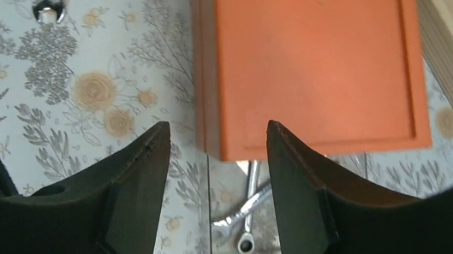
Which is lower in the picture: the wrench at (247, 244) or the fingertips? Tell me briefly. The wrench at (247, 244) is lower in the picture.
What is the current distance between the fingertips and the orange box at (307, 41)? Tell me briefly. Distance is 125 mm.
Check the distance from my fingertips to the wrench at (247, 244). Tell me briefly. Around 263 mm, I'd say.
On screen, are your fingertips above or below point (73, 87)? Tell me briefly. In the picture, the fingertips are below point (73, 87).
